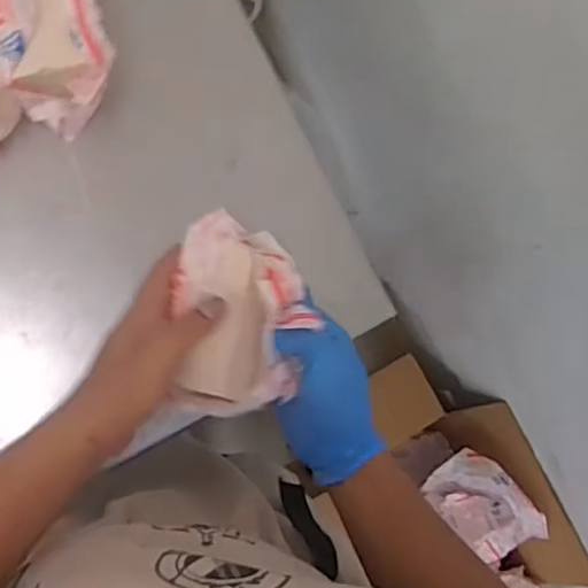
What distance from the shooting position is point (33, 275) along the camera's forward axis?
1.828 ft

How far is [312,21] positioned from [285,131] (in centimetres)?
61.4

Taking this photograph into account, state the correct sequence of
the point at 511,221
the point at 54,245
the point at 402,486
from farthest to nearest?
the point at 511,221 > the point at 54,245 > the point at 402,486

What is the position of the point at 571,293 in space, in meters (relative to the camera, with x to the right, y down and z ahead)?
(0.332, 0.000, 0.851)

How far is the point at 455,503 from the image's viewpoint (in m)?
1.18

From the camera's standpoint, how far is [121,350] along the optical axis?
1.465ft

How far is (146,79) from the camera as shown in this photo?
581 millimetres

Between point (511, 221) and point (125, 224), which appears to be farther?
point (511, 221)

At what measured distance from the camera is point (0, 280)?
1.809 ft

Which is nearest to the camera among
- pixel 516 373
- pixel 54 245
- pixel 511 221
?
pixel 54 245

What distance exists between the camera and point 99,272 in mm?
569

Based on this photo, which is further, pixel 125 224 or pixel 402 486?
pixel 125 224

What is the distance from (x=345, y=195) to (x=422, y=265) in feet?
0.77

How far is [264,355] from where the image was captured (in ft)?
1.64

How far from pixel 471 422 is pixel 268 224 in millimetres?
749

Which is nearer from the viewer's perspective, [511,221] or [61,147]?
[61,147]

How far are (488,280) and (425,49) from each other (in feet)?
1.11

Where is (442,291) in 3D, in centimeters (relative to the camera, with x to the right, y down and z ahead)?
(23.3, -0.4, 110.0)

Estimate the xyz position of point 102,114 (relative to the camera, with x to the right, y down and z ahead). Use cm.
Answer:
(-16.4, -15.4, 57.8)

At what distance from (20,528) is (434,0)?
0.86 m

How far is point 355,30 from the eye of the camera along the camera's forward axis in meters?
1.08

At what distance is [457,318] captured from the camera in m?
1.11

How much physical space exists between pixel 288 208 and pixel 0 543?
0.35 m
